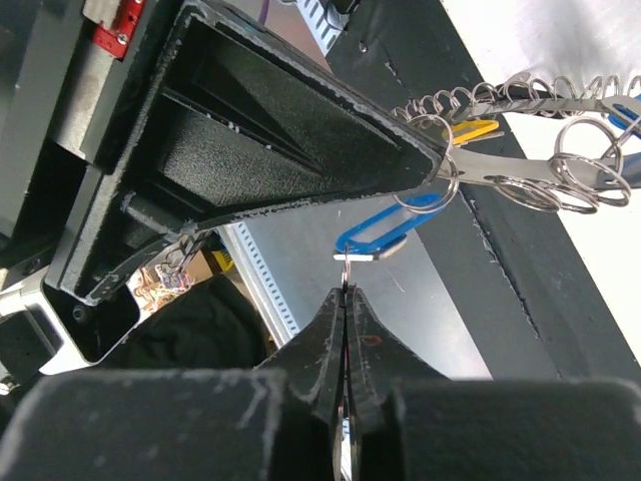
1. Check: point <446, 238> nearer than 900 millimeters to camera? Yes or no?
yes
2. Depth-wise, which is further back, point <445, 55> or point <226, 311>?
point <226, 311>
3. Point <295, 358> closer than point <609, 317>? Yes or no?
yes
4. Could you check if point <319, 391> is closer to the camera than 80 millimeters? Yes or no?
yes
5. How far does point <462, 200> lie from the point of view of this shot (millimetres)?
332 millimeters
